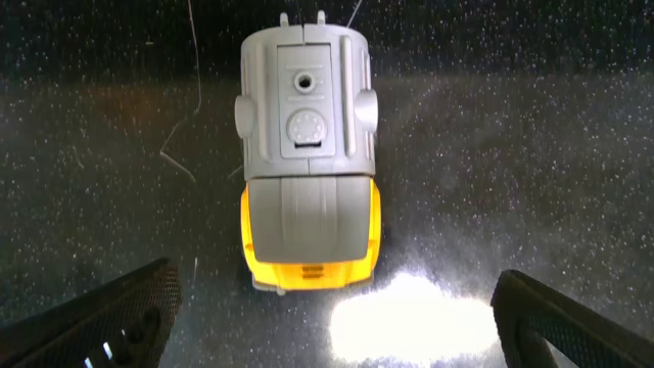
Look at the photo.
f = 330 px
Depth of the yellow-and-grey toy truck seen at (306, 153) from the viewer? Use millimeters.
approximately 104 millimeters

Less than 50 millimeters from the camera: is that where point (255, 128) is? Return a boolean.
false

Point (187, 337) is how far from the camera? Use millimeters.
approximately 166 millimeters

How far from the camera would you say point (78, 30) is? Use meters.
approximately 0.175 meters

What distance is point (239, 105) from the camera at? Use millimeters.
approximately 108 millimeters

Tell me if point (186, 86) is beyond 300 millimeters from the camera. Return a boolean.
false

